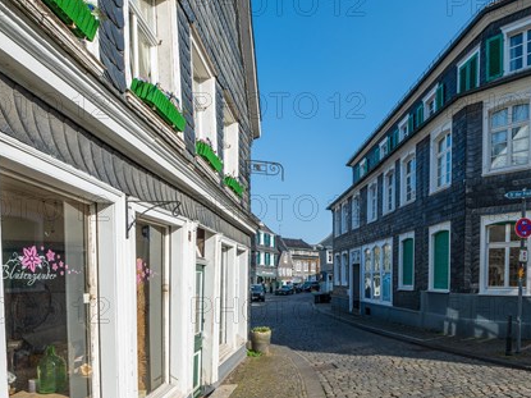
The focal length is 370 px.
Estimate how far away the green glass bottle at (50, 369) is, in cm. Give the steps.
Opposite edges: (50, 345), (52, 393)
Actual size ≈ 40.7 cm
Size in the image = √((52 − 50)² + (393 − 345)²) = 48 px
Depth = focal length × actual size ÷ size in the image = 370 × 40.7 ÷ 48 = 313.7 cm
